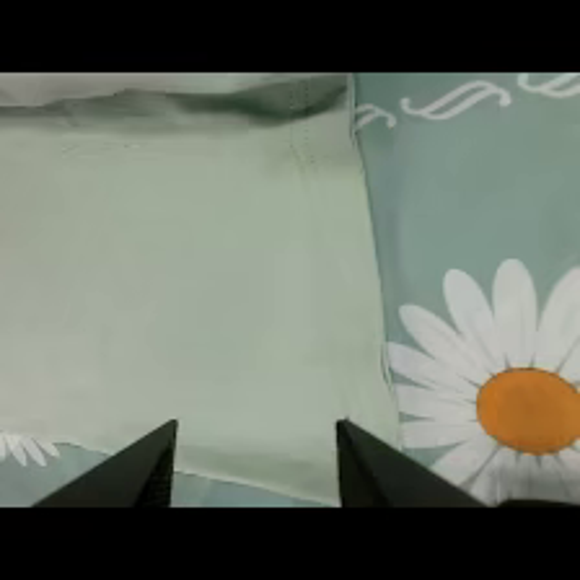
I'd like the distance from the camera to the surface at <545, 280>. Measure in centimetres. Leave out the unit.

20.8

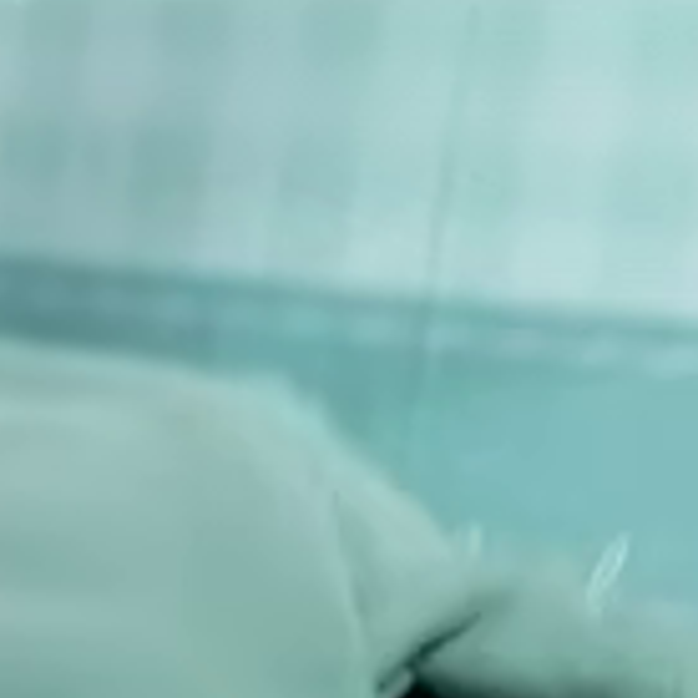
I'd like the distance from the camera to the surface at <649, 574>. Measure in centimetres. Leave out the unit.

50.7

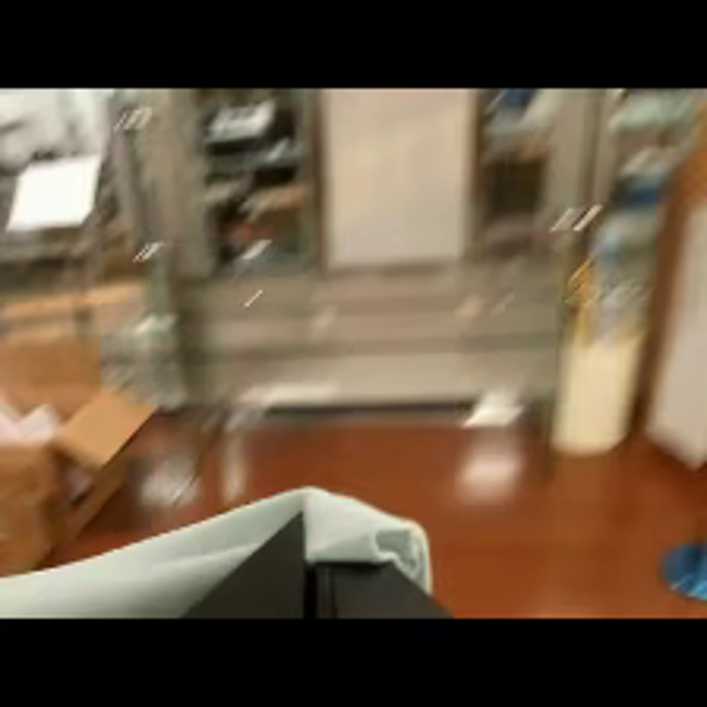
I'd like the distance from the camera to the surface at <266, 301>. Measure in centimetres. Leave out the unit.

238.9

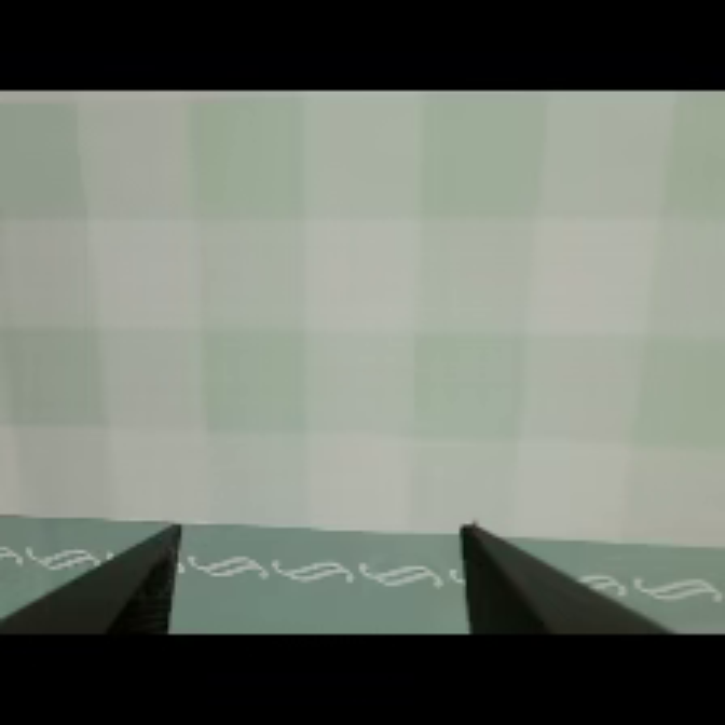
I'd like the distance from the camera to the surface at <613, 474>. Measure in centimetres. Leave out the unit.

28.1

